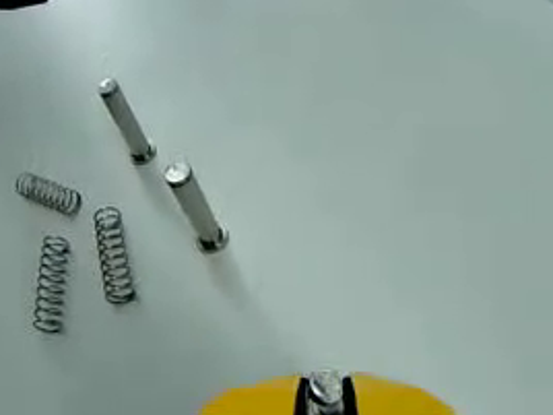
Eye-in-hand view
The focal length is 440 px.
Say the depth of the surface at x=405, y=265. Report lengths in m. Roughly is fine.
Looks like 0.20 metres.

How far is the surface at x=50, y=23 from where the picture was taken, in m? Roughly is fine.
About 0.38 metres from the camera.

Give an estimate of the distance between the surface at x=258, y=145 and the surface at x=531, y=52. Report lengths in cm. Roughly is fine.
22 centimetres

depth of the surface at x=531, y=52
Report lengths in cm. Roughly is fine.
Depth: 27 centimetres.

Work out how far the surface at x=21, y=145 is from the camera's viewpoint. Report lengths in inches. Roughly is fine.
Looks like 11 inches.

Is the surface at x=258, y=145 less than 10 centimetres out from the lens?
no

